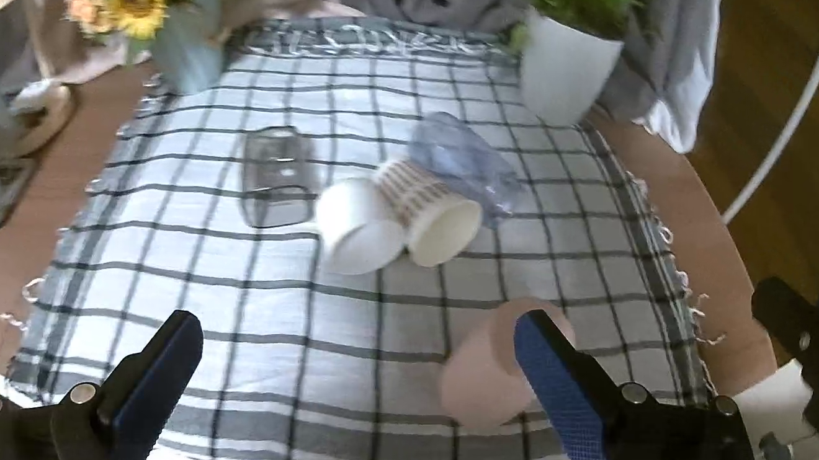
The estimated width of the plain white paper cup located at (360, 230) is 6.3 centimetres.
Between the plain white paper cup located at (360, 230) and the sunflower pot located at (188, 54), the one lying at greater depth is the sunflower pot.
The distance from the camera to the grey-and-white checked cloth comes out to 27.3 centimetres.
